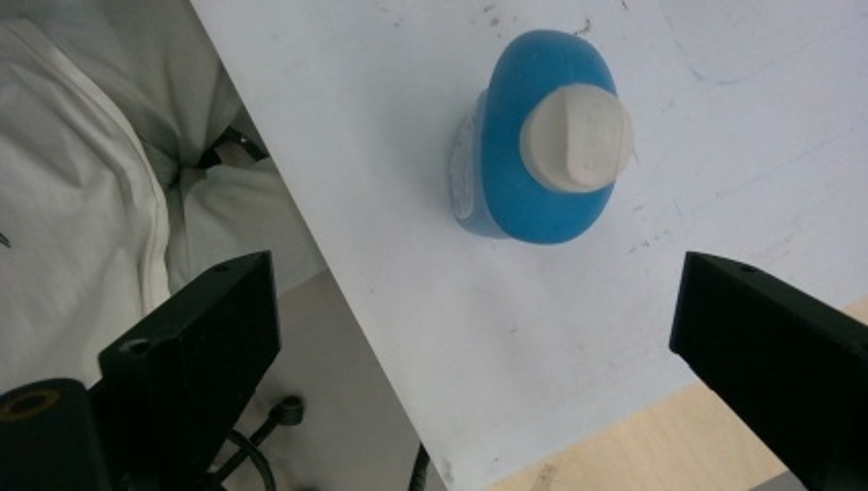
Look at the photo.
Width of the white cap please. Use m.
About 0.033 m
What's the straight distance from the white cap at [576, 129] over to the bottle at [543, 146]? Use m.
About 0.011 m
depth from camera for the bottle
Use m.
About 0.135 m
